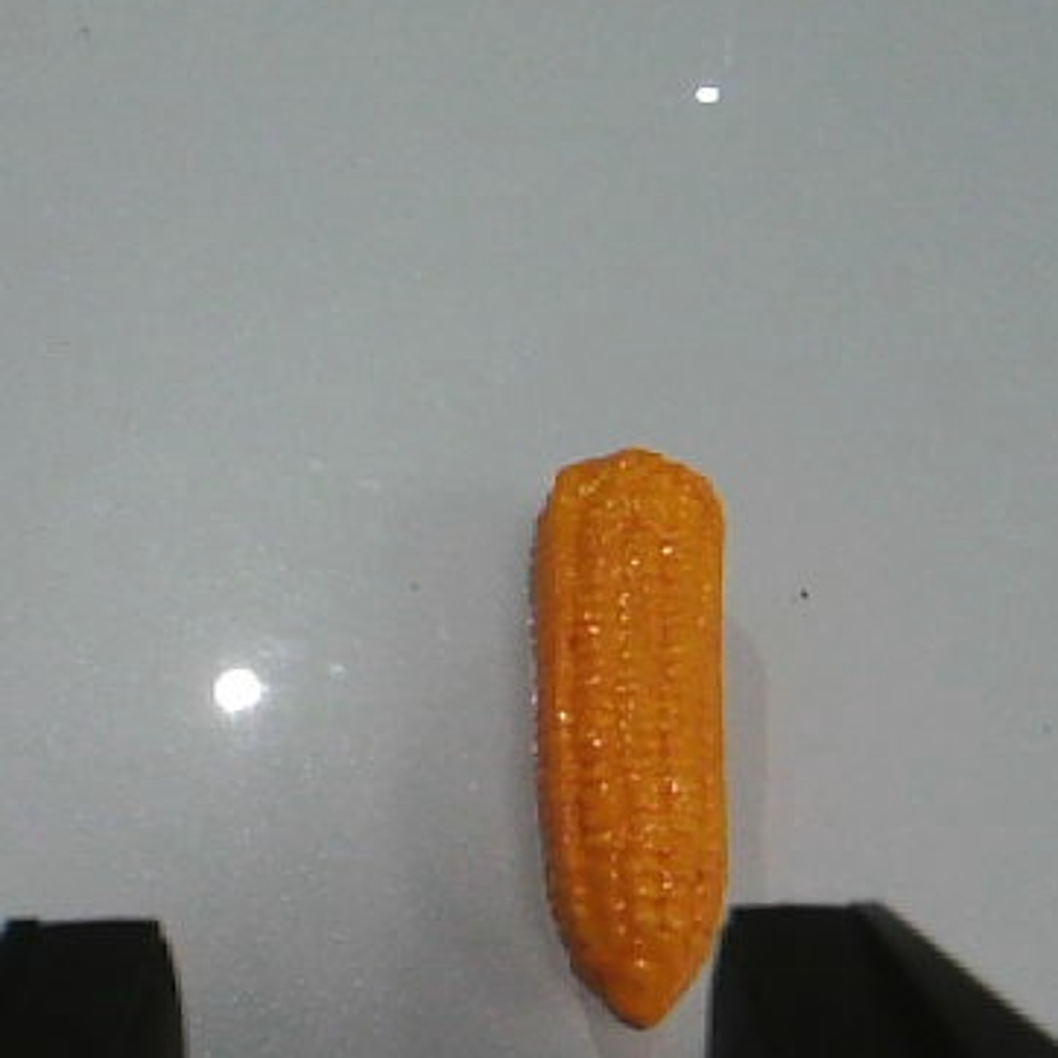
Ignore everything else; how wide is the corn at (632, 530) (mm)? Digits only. 38
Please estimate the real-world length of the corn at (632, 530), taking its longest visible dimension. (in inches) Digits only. 5.2
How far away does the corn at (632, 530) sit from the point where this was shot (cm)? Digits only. 32.7
